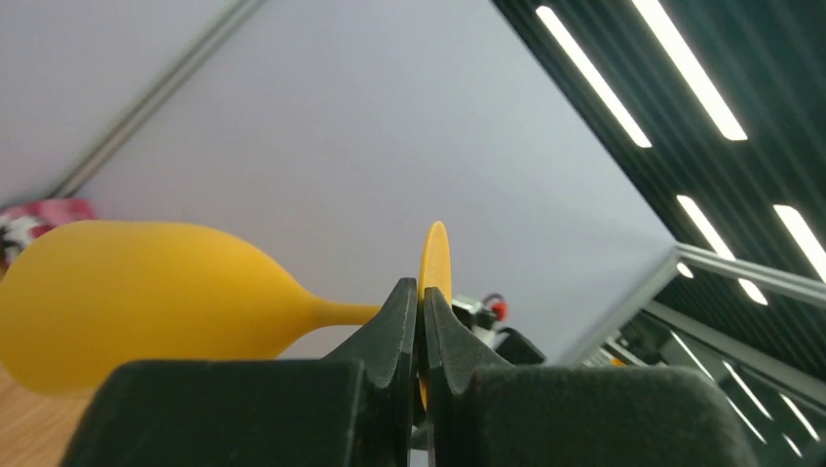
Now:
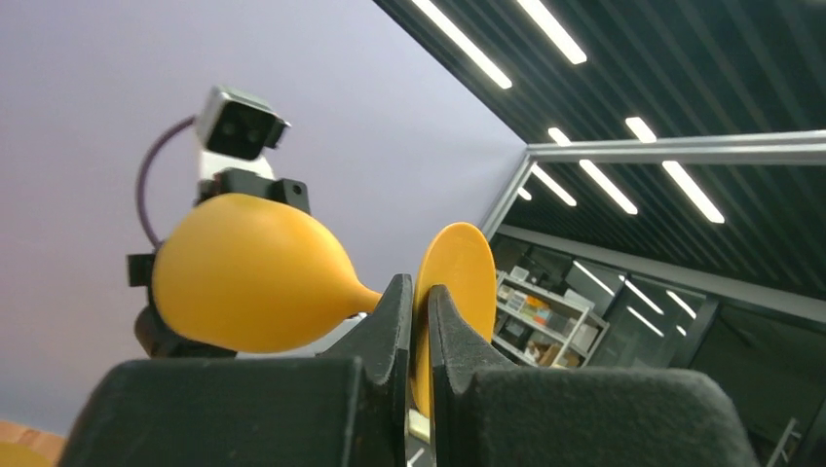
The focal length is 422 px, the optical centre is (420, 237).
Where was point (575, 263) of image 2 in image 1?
[674, 336]
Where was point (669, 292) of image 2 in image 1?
[784, 397]
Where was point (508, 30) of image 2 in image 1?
[659, 91]
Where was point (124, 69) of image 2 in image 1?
[349, 130]
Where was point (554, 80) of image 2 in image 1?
[698, 148]
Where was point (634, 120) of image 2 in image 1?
[786, 207]
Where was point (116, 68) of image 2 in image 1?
[344, 128]
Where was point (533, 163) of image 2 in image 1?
[679, 262]
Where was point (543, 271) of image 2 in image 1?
[636, 336]
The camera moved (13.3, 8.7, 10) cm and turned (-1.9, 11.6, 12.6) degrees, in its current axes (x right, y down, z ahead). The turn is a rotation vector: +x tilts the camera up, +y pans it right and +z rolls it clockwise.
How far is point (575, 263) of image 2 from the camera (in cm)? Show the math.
Match in image 1: (674, 336)
Lens distortion: small
Without the rotation = (674, 336) rotated by (1.9, -11.6, -12.6) degrees = (581, 270)
Shift in y = 270 - 263 = 7 px, too small to triangulate
Depth by eye ≈ 530.2 cm
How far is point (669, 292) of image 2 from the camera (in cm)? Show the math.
Match in image 1: (784, 397)
Lens distortion: small
Without the rotation = (784, 397) rotated by (1.9, -11.6, -12.6) degrees = (674, 298)
Shift in y = 298 - 292 = 6 px, too small to triangulate
Depth by eye ≈ 439.2 cm
